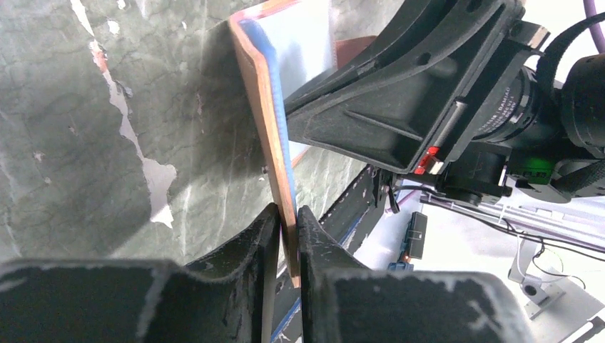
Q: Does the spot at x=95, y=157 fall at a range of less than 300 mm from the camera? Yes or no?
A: yes
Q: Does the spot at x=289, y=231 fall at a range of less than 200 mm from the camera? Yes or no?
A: yes
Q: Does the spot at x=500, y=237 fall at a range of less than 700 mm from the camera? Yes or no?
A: no
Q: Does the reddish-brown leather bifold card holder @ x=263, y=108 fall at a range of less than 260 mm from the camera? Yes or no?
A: yes
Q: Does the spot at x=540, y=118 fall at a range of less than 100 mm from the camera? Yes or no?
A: no
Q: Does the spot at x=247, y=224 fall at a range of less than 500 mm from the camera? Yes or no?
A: yes
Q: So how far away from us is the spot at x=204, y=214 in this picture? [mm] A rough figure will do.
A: 174 mm
